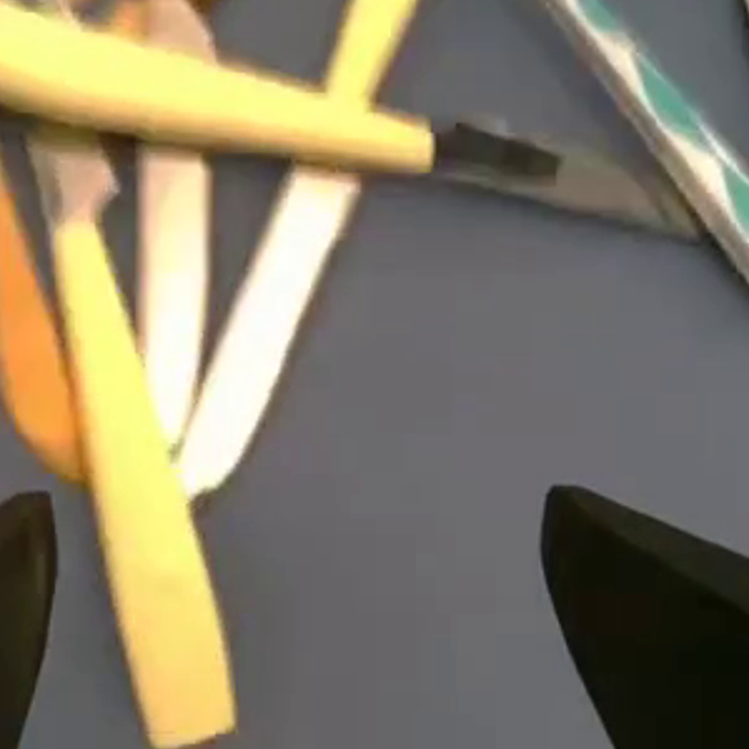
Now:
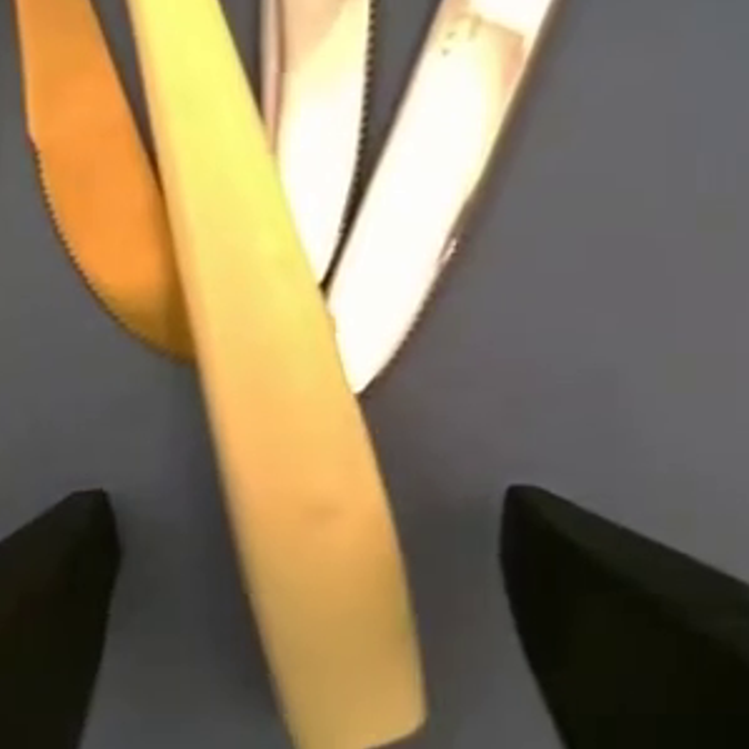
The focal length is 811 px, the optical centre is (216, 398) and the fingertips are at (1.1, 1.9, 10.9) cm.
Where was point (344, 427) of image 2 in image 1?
[182, 532]
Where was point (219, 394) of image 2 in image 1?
[106, 508]
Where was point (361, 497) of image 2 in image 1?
[192, 579]
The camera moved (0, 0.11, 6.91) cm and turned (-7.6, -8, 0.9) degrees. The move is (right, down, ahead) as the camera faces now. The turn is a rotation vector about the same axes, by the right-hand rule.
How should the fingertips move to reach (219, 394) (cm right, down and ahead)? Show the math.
Match in image 1: (106, 508)
Lens distortion: small
Without the rotation = (106, 508) rotated by (7.6, 8, -0.9) degrees = (221, 400)
Shift in y = 400 - 394 = 6 px, too small to triangulate
Depth ≈ 9.4 cm
Right of the camera = (x - centre x) × depth / focal length = (219 - 216) × 9.4 / 811 = 0.0 cm
Down from the camera = (y - centre y) × depth / focal length = (394 - 398) × 9.4 / 811 = 0.0 cm
From the fingertips = (right, down, depth) - fingertips = (0.0, 0.0, 9.4) - (1.1, 1.9, 10.9) = (-1.1, -1.9, -1.5) cm
If I closed now, would that point be between the fingertips? no
